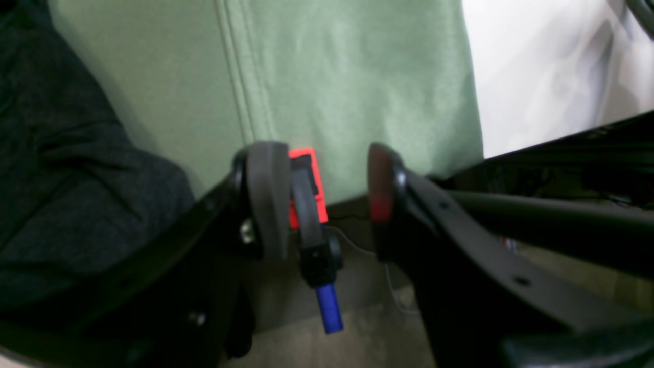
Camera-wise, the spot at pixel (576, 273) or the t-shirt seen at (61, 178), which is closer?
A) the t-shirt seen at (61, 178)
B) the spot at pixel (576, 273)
A
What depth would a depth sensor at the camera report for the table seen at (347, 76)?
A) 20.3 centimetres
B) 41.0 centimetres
A
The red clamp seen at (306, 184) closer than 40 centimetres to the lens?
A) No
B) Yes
B
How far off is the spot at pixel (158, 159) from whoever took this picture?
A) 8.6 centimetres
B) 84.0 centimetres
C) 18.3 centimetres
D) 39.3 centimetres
C
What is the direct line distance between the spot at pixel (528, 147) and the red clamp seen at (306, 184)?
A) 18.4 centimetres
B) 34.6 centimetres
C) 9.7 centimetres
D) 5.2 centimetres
A
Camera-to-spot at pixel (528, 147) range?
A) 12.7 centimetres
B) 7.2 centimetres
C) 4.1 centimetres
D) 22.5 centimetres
D
